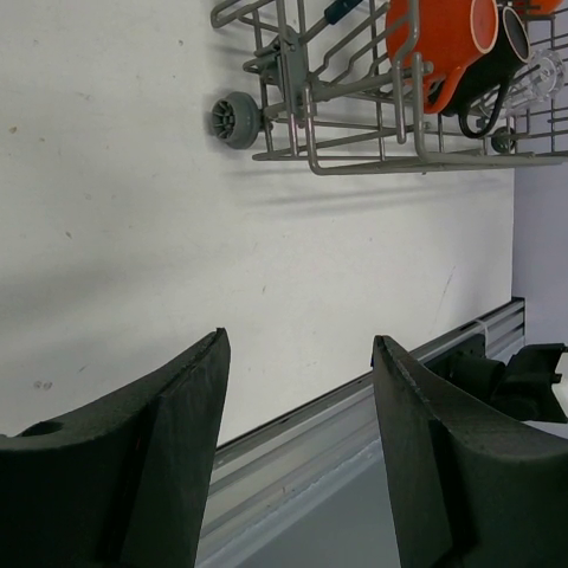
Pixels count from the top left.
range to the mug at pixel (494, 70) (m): 0.389
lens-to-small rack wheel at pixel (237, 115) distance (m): 0.289
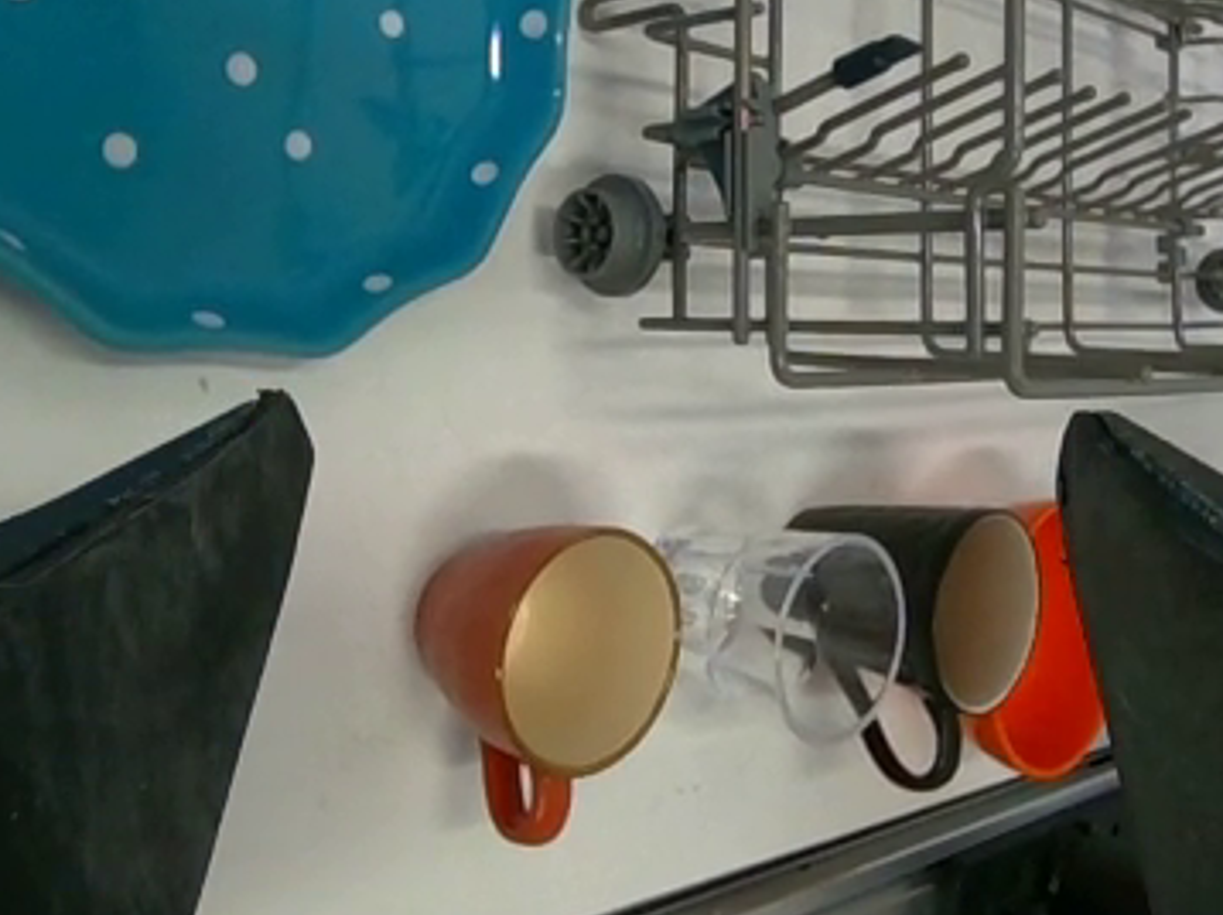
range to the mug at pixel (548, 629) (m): 0.343
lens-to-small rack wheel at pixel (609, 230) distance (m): 0.384
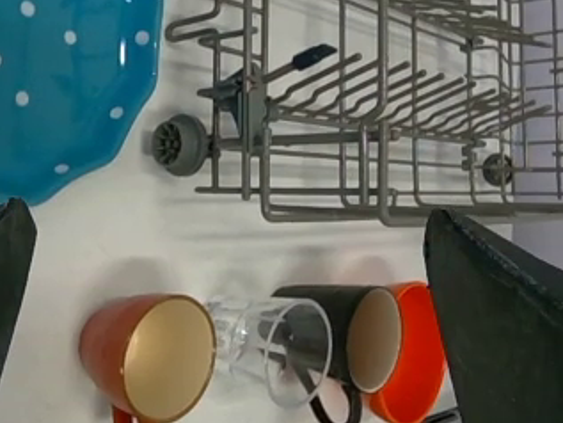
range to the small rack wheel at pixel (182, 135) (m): 0.388
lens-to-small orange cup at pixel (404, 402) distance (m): 0.548
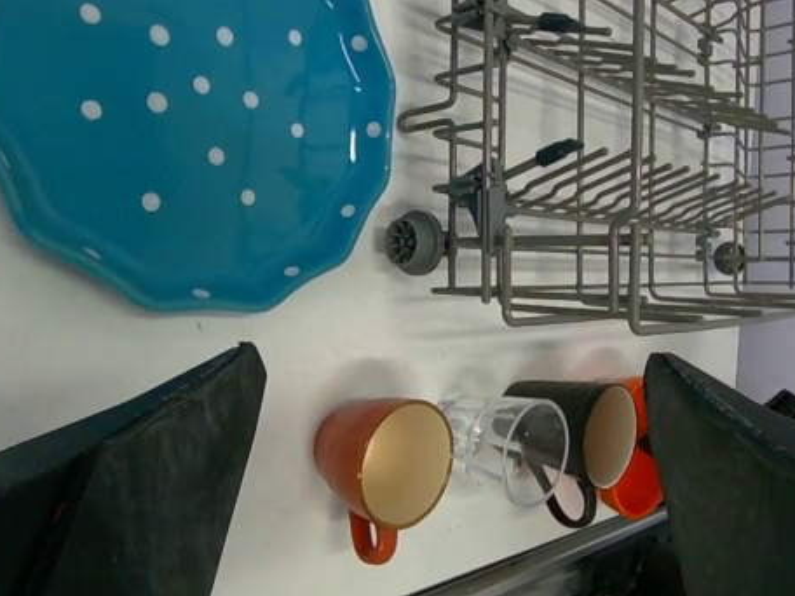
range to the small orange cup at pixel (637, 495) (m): 0.533
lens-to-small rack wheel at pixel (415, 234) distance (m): 0.371
